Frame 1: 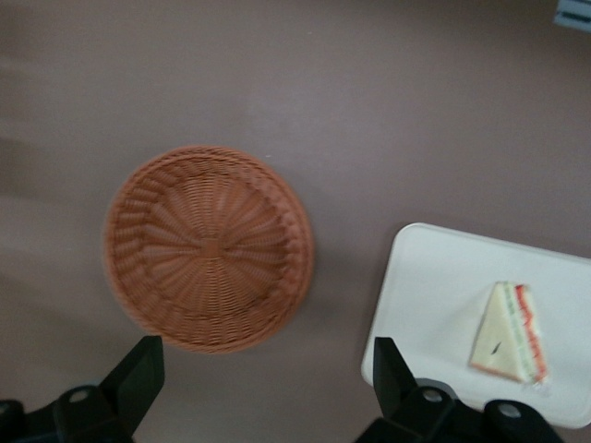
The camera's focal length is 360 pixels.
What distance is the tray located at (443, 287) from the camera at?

Approx. 21.4 inches.

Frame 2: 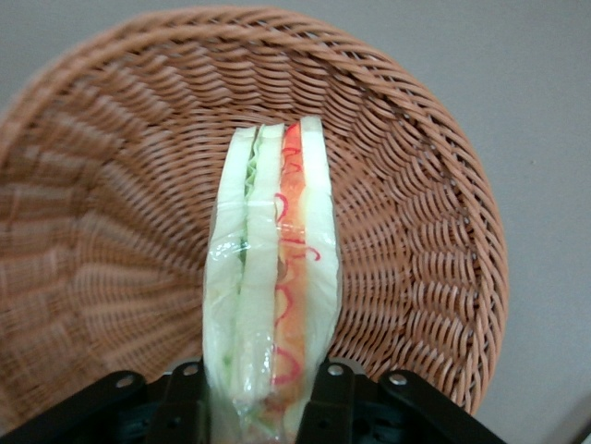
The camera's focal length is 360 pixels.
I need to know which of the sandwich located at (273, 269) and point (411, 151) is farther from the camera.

Point (411, 151).

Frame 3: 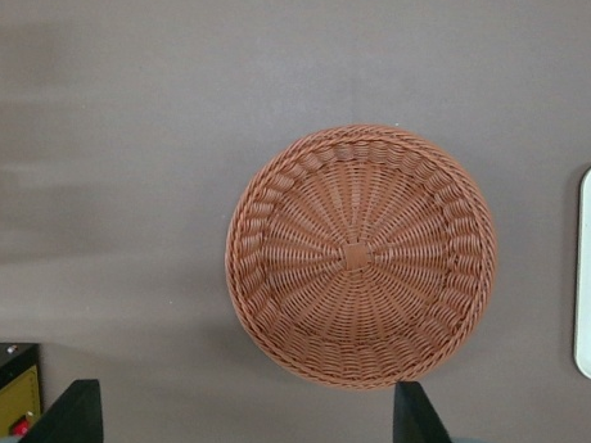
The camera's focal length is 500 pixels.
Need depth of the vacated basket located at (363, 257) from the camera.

Approx. 22.8 inches.

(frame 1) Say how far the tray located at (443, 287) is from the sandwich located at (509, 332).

Approx. 5.1 inches.

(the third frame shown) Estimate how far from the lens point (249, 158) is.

Approx. 23.0 inches.

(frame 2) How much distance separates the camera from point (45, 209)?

Approx. 8.2 inches.

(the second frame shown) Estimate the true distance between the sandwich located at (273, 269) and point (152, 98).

Approx. 5.2 inches.

